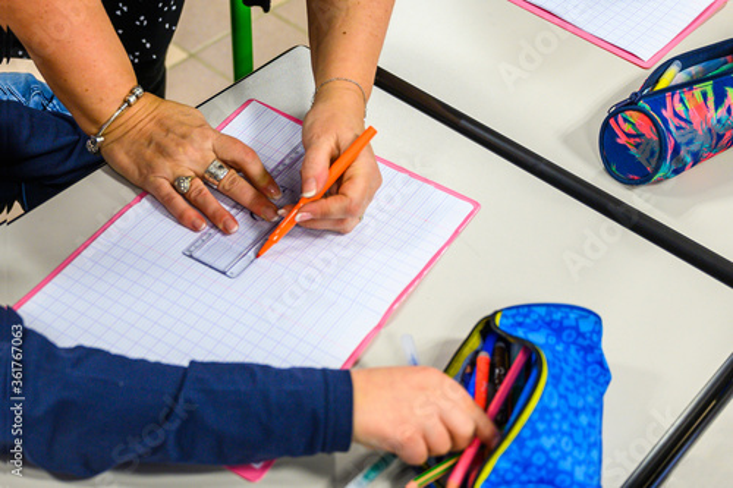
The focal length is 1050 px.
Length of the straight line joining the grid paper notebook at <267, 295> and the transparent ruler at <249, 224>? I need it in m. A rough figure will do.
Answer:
0.08 m
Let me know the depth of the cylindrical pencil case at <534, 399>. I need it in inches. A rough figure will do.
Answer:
28 in
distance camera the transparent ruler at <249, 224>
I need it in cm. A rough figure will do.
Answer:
87 cm
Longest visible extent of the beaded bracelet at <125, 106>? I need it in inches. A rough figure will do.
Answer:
3 in
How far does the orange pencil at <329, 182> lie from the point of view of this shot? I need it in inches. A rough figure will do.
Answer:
34 in
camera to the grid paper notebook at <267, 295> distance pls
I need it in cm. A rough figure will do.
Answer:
81 cm
